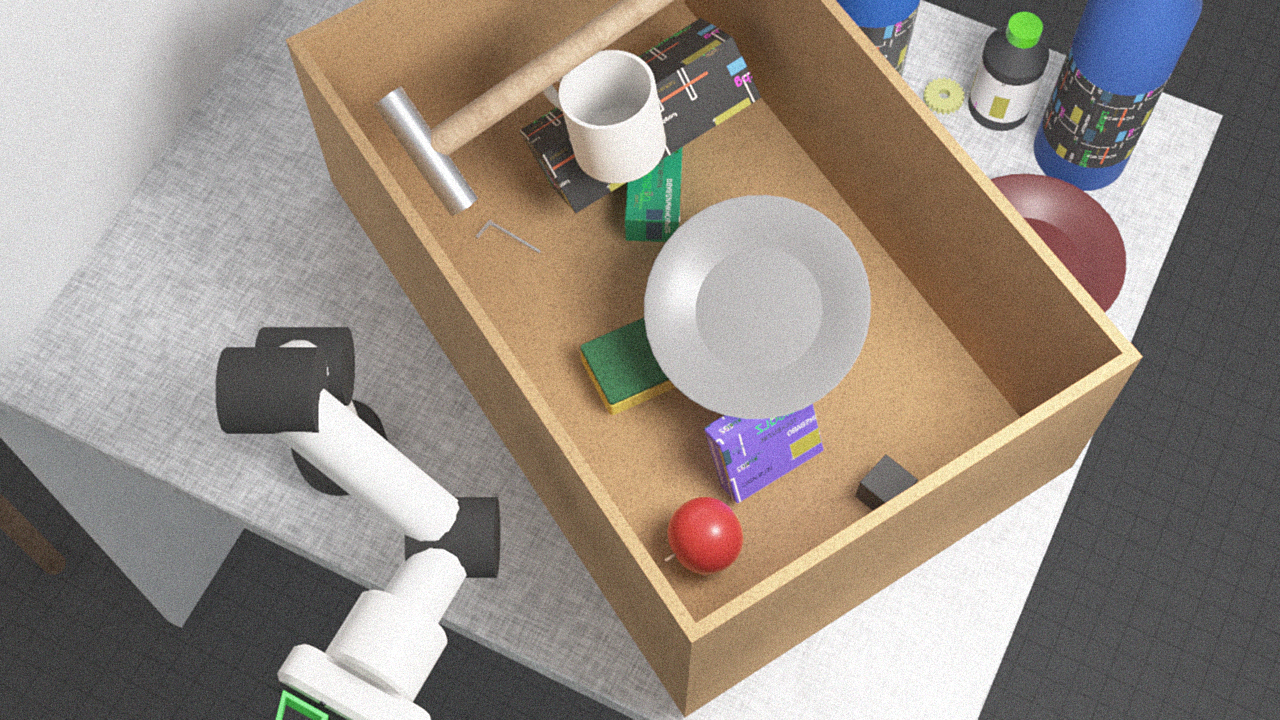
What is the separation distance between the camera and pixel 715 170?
1542mm

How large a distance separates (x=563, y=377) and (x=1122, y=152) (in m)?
0.54

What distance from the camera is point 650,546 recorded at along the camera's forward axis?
1382mm

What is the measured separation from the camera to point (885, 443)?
1422 millimetres

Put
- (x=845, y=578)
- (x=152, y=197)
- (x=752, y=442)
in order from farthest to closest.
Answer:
1. (x=152, y=197)
2. (x=752, y=442)
3. (x=845, y=578)

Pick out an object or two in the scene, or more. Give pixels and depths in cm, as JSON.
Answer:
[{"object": "hammer", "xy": [500, 101], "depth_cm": 134.2}, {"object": "gear", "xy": [940, 102], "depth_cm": 156.9}]

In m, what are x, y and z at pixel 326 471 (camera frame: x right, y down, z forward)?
(-0.223, 0.079, 1.171)

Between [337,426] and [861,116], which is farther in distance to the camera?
[861,116]

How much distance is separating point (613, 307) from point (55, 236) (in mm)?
495

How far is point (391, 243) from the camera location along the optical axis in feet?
4.61

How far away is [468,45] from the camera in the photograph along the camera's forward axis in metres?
1.47

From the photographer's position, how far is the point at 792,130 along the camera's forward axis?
155.0cm

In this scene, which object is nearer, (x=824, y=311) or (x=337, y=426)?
(x=337, y=426)

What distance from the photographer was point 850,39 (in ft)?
4.42

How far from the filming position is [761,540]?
138.4 centimetres

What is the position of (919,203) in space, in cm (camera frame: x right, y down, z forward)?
(23.6, -13.2, 139.1)

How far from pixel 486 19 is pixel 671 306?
0.31 m

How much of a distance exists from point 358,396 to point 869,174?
0.49m
